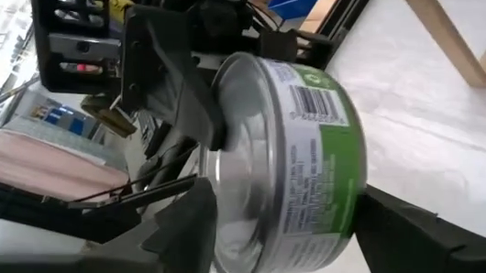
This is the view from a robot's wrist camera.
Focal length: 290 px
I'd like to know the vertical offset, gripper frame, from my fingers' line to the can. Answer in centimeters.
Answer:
1.8cm up
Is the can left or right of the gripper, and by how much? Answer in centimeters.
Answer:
0.3cm left
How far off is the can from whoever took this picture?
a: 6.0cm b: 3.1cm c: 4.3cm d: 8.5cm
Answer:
d
